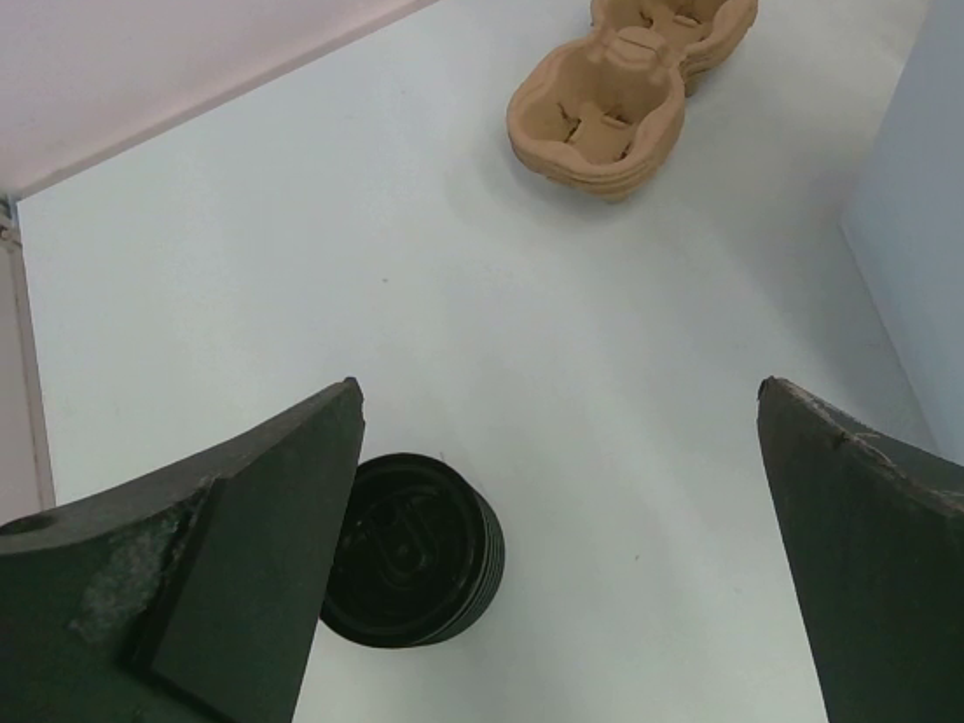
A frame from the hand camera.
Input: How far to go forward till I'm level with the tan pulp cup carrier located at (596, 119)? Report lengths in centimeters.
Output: Around 33.5 centimeters
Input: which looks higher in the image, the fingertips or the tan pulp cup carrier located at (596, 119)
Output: The tan pulp cup carrier located at (596, 119)
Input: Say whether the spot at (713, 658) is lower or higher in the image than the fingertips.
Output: Lower
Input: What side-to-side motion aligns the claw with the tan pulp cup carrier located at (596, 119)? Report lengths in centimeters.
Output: Right by 2.5 centimeters
